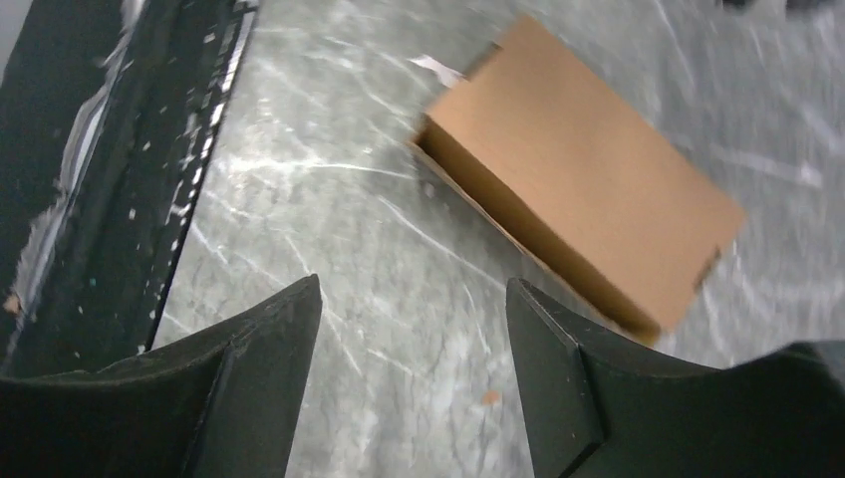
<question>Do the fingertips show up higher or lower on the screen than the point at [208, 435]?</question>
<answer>Higher.</answer>
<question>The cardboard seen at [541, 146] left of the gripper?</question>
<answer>No.</answer>
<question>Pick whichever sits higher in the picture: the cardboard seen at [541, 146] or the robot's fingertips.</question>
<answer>The cardboard seen at [541, 146].</answer>
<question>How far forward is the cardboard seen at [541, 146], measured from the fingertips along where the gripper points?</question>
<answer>Roughly 11.1 cm.</answer>
